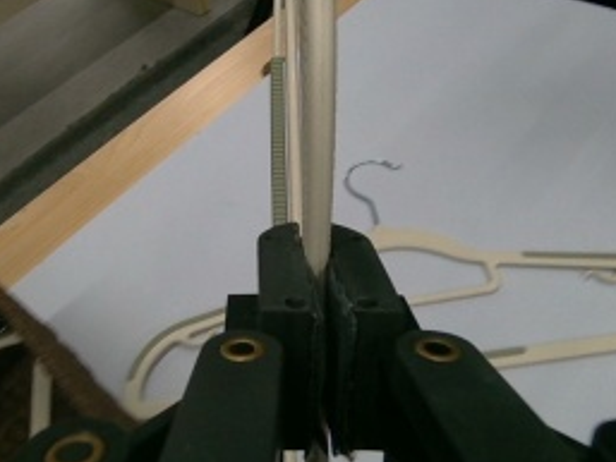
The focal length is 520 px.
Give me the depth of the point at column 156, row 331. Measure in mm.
399mm.

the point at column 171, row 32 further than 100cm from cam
Yes.

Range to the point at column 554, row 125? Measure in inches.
19.6in.

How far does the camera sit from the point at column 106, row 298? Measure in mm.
420mm.

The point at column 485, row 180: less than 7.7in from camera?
No.

